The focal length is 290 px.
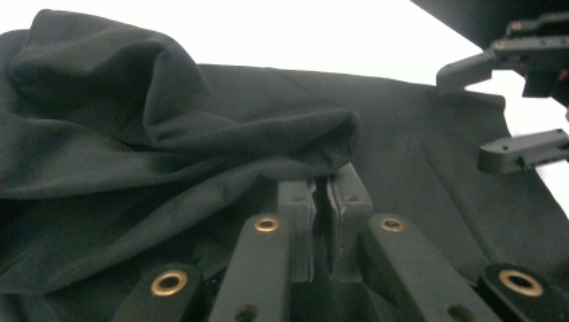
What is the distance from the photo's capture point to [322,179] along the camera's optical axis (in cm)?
10.5

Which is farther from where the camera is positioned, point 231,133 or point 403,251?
point 231,133

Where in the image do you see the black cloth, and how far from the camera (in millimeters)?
(203, 153), 128 millimeters

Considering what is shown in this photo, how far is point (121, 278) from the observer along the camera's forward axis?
11.6 centimetres

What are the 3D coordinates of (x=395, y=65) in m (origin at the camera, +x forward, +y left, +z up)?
(0.289, -0.110, 0.096)

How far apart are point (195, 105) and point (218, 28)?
0.11 meters

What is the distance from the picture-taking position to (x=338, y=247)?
8.1cm

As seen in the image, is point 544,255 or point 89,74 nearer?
point 89,74

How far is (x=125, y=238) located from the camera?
4.60 inches

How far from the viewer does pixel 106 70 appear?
13.3 centimetres

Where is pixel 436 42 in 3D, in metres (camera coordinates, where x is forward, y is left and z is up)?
(0.340, -0.179, 0.140)

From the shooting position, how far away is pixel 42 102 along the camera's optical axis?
141 millimetres

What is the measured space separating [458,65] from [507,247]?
0.458 feet

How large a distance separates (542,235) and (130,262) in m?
0.28

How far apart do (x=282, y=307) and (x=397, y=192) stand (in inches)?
6.84

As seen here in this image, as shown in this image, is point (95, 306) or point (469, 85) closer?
point (95, 306)

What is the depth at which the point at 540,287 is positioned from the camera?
5.6cm

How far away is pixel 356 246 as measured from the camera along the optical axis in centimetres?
8.1
